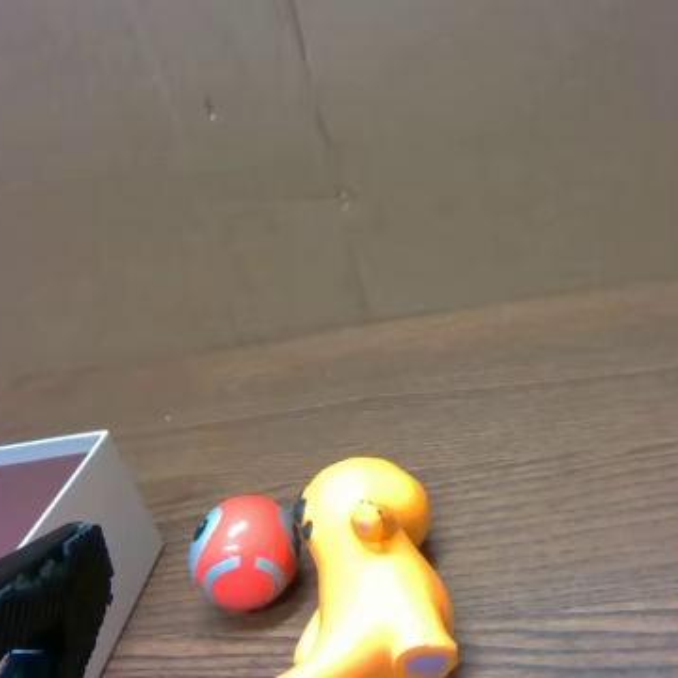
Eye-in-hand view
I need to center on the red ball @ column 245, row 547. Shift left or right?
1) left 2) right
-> 1) left
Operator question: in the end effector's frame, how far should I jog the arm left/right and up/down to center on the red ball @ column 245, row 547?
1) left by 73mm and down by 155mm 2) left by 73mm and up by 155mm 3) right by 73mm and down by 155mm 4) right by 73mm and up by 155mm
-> 1) left by 73mm and down by 155mm
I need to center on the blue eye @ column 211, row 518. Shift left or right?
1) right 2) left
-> 2) left
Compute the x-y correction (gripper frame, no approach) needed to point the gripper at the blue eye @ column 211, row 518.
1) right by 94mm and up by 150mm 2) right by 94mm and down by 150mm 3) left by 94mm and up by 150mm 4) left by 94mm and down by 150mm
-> 4) left by 94mm and down by 150mm
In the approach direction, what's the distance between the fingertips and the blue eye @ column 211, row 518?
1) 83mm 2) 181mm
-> 2) 181mm
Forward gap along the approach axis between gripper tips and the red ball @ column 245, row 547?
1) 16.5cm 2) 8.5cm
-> 1) 16.5cm
